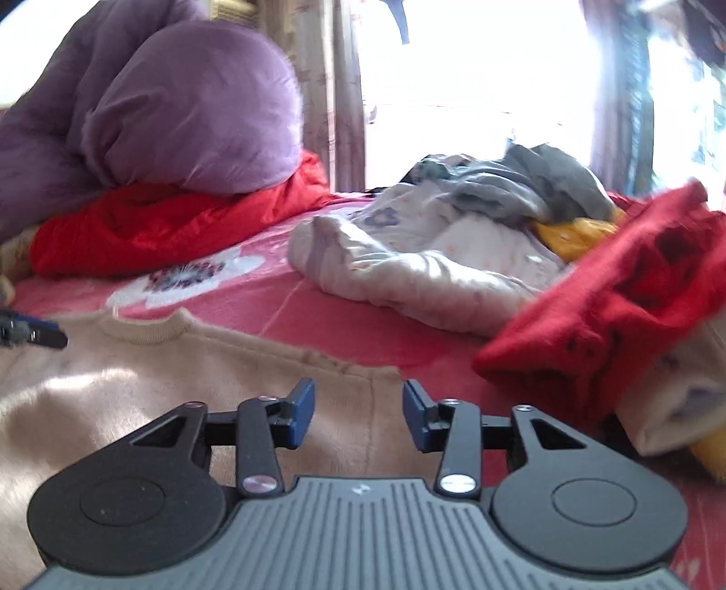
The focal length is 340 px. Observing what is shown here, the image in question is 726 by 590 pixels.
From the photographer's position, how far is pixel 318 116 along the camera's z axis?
168.8 centimetres

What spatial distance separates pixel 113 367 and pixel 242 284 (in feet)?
0.590

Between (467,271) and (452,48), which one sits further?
(452,48)

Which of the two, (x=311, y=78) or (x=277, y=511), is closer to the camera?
(x=277, y=511)

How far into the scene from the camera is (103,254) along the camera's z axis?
0.413 meters

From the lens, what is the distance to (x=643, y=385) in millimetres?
124

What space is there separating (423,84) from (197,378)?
333.1 cm

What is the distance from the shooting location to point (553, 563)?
0.109 feet

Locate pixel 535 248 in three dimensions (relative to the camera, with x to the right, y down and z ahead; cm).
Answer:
(16.9, -5.5, 29.0)

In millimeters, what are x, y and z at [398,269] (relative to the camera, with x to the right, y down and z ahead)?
(28, -26, 242)

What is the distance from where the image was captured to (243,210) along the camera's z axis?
57.7 centimetres

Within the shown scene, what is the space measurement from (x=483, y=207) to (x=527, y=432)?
31.3 cm

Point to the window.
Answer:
[476, 90]

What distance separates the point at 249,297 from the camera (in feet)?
1.126

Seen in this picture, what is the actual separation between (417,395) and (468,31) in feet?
11.559

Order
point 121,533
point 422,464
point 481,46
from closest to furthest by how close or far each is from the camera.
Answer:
point 121,533
point 422,464
point 481,46

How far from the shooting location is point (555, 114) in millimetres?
2340

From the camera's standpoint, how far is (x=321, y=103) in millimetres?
1650
